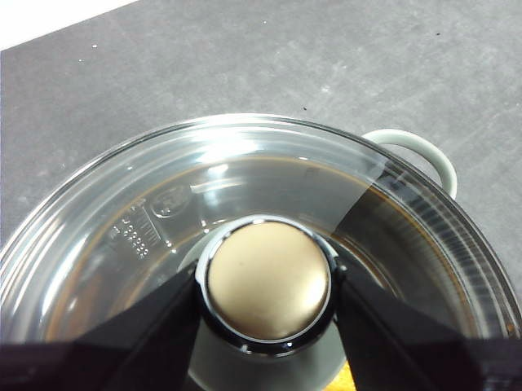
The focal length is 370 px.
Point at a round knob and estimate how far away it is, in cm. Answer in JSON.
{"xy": [269, 272], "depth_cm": 10.9}
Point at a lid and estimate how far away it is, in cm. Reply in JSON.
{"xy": [117, 230], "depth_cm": 20.2}
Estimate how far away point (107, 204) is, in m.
0.200
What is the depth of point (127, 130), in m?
0.393
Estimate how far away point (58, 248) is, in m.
0.186
